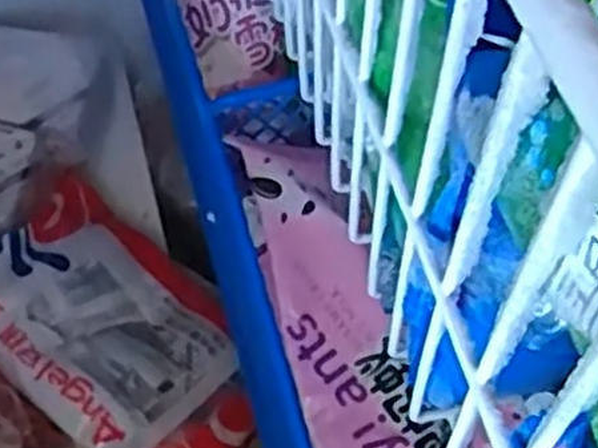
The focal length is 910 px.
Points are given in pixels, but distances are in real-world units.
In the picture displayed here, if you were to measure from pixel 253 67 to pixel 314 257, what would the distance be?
0.294 ft

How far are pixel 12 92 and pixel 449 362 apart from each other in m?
0.429

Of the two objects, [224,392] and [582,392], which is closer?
[582,392]

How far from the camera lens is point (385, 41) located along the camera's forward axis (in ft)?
0.685

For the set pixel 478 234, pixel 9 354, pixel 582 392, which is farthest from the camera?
pixel 9 354

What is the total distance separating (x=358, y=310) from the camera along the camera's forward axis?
13.84 inches

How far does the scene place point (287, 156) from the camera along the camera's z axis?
366 mm

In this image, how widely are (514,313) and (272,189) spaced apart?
21.0 centimetres

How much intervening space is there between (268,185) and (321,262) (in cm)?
3.6

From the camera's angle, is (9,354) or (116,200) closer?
(9,354)

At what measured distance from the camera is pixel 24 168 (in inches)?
21.08

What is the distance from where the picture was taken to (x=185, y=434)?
509mm

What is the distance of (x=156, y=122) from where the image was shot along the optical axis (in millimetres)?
669

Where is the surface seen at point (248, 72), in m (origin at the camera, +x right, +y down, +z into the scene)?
(-0.021, -0.064, 0.387)

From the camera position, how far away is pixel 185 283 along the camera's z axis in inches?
22.14

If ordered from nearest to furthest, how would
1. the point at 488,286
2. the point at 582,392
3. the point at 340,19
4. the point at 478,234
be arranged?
the point at 582,392, the point at 478,234, the point at 488,286, the point at 340,19

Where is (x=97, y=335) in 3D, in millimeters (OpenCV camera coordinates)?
(-115, 64, 518)

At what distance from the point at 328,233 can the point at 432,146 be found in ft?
0.590

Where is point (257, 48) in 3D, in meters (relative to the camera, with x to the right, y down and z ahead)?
(-0.017, -0.074, 0.386)

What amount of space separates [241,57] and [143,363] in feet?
0.677

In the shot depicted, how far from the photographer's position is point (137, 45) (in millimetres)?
634

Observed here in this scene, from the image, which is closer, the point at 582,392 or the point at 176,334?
the point at 582,392

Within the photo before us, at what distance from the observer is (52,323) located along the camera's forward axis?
0.510 m
